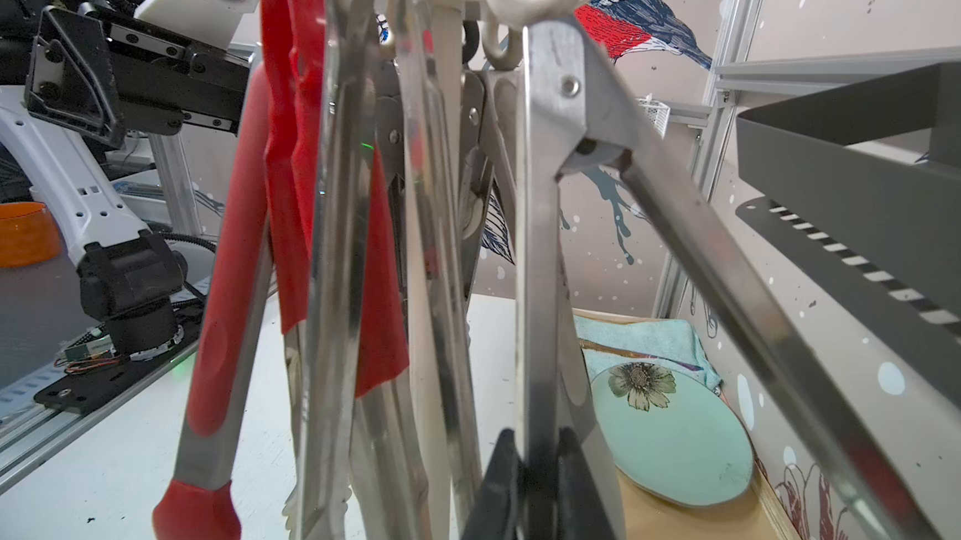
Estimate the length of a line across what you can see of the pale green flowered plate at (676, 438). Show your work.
True span ~ 18.9 cm
Opposite edges: (646, 363), (703, 506)
Apparent span = sqrt((703 - 646)**2 + (506 - 363)**2) = 154 px
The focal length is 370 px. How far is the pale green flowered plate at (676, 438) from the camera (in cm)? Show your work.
Depth = focal length * true span / apparent span = 370 * 18.9 / 154 = 45.4 cm
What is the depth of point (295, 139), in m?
0.10
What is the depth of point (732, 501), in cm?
39.2
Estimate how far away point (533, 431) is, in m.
0.08
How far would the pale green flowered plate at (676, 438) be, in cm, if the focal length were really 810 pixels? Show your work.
Depth = focal length * true span / apparent span = 810 * 18.9 / 154 = 99.4 cm
